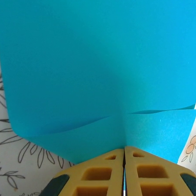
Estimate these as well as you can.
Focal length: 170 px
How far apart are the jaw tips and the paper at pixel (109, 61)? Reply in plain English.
Measured from the fingertips, the paper at pixel (109, 61) is 2.1 inches away.
